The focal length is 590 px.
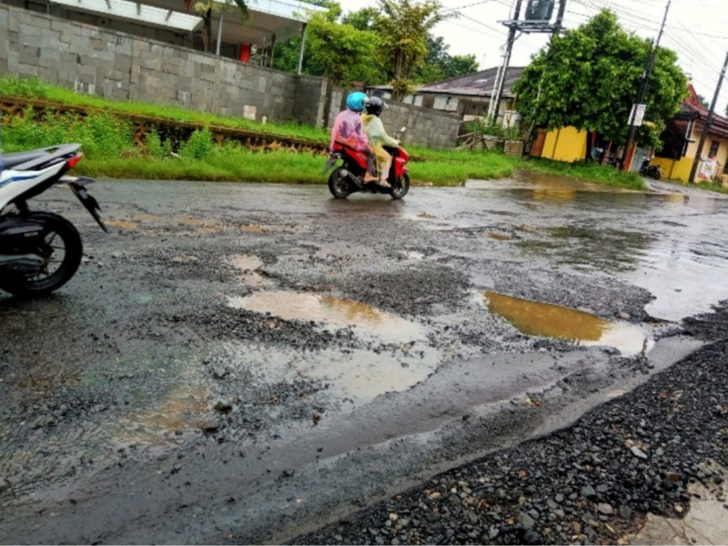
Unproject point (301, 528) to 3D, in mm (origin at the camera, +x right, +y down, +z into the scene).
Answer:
(-212, 871, 2014)

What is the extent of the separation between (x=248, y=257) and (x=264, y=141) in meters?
9.20

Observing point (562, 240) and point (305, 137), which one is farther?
point (305, 137)

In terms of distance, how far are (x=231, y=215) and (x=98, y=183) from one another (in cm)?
222

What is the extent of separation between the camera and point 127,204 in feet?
22.6

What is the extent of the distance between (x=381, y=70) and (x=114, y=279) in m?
41.9

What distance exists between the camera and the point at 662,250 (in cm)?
883

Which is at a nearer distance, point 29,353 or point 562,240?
point 29,353

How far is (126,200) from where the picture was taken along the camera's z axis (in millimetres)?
7127

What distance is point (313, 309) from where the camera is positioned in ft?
13.9

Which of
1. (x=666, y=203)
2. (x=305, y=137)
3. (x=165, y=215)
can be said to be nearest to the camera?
(x=165, y=215)

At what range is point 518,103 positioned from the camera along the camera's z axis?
1188 inches

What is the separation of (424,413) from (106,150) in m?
8.71

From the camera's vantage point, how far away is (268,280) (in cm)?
476

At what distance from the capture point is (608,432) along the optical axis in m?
2.88

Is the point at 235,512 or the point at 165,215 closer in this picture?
the point at 235,512

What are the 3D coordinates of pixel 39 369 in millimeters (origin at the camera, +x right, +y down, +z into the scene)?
(-1585, 471, 2882)

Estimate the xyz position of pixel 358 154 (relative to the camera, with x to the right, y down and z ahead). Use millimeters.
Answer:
(-93, -1963, 9805)

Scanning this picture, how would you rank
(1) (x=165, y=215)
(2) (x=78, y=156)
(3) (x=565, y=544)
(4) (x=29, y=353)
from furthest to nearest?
(1) (x=165, y=215)
(2) (x=78, y=156)
(4) (x=29, y=353)
(3) (x=565, y=544)

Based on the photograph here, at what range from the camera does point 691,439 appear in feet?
9.41

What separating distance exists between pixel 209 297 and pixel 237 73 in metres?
15.1

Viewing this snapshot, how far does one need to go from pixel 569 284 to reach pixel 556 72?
2503 cm

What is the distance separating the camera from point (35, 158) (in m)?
3.82
